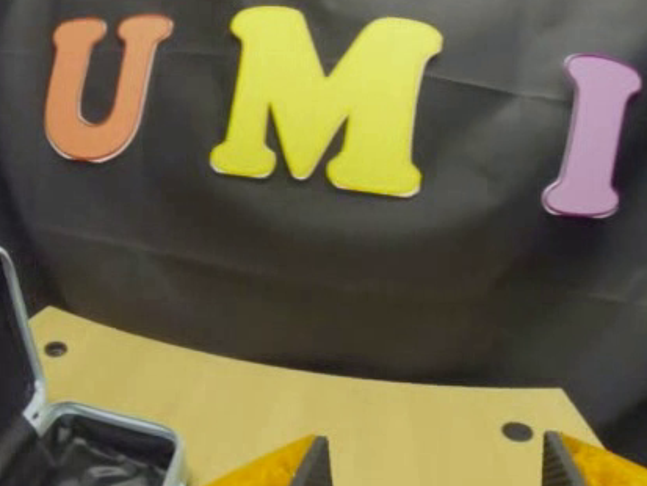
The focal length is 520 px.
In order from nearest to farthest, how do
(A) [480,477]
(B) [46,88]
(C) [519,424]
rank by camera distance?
(A) [480,477], (C) [519,424], (B) [46,88]

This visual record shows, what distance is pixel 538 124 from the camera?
701 millimetres

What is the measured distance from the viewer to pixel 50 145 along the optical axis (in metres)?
0.824

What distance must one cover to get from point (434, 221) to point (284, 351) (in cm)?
36.5

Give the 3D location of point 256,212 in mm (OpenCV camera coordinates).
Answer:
(-109, -54, 782)

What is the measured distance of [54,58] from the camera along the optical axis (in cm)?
79.3

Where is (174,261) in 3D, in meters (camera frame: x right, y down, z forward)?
(-0.260, 0.036, 0.827)

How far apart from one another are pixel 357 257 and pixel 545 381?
43.9 centimetres

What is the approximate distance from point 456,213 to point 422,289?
15.1cm

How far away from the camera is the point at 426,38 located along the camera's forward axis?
0.697 meters

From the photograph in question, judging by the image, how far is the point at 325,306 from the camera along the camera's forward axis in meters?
0.813

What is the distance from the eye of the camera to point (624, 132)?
0.697m

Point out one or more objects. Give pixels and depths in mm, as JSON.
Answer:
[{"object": "wooden table", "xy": [406, 450], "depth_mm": 634}, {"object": "open suitcase", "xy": [85, 466], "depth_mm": 493}]

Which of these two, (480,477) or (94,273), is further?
(94,273)

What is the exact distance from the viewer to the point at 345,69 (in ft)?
2.361

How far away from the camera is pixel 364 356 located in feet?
2.730

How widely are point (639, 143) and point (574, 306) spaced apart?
35.1 centimetres
